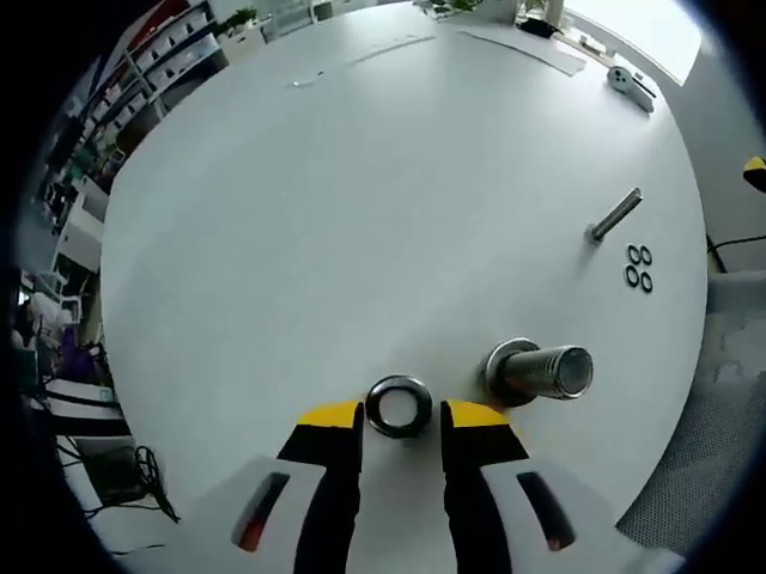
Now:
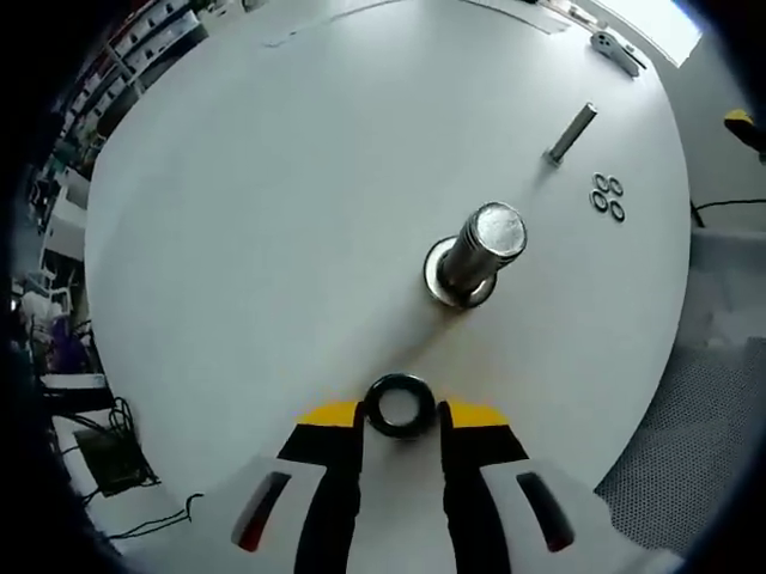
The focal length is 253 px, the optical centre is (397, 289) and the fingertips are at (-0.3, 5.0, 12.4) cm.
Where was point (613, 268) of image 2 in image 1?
[640, 338]
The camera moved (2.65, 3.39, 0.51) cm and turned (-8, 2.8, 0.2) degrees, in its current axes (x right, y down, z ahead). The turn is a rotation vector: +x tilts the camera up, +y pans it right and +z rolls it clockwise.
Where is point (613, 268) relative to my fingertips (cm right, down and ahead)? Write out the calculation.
Match in image 1: (640, 338)
Lens distortion: too large to triangulate
Depth ≈ 13.2 cm
Right of the camera ≈ 15.4 cm
Down from the camera ≈ -1.5 cm
Offset = (right, down, depth) - fingertips = (15.4, -1.5, 13.2) - (-0.3, 5.0, 12.4) = (15.7, -6.5, 0.8) cm
Between the fingers? no
